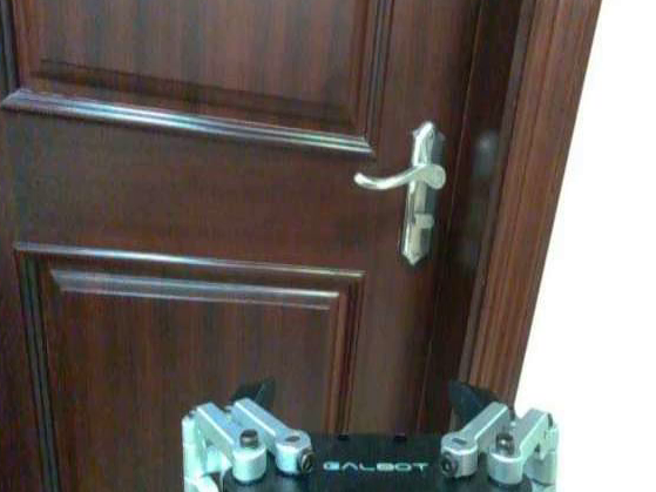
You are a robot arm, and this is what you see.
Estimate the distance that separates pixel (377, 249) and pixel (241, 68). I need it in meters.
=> Measured point to point, pixel (377, 249) and pixel (241, 68) are 0.257 meters apart.
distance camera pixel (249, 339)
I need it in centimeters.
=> Pixel (249, 339) is at a depth of 57.5 centimeters.
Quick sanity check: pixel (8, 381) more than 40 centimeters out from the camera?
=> Yes
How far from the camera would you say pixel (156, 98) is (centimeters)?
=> In this image, the depth of pixel (156, 98) is roughly 49.6 centimeters.
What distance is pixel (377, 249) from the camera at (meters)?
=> The distance between the lens and pixel (377, 249) is 0.557 meters.
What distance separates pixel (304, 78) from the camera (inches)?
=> Seen from the camera, pixel (304, 78) lies at a depth of 19.8 inches.
